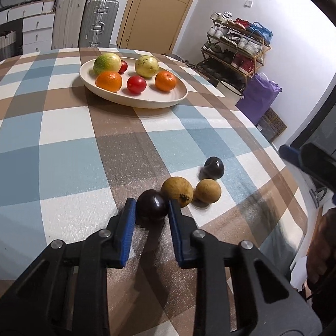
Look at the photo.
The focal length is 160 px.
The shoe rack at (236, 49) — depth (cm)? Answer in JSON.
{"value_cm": 106.9}
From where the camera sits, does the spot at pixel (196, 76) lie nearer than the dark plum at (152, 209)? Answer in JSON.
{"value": false}
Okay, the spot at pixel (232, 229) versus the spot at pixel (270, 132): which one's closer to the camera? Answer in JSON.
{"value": "spot at pixel (232, 229)"}
